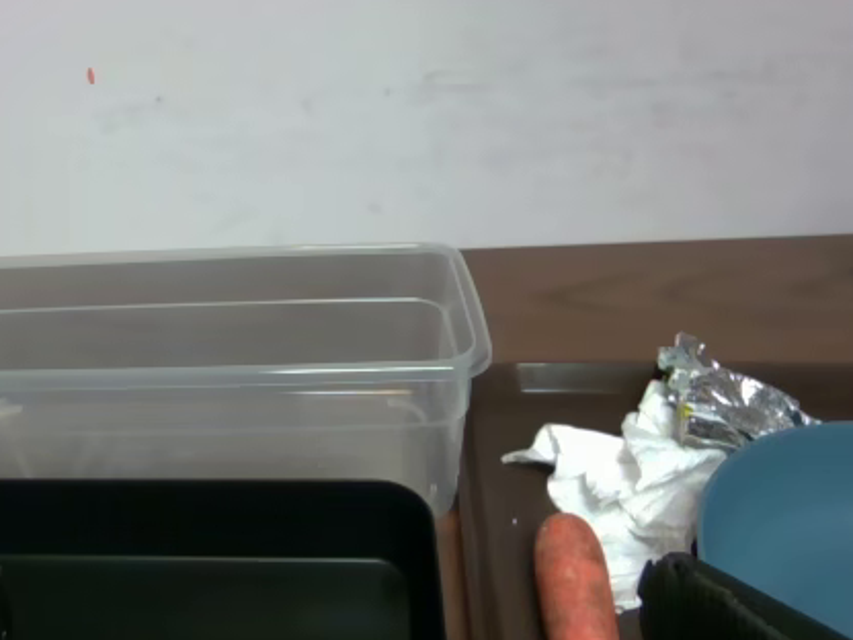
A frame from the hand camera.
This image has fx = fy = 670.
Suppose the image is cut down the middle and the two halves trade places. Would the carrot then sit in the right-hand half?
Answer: No.
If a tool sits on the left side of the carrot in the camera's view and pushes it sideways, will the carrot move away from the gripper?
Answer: Yes.
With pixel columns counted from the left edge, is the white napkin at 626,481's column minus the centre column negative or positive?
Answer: Positive.
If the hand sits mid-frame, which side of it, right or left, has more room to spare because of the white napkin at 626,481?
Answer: Left.
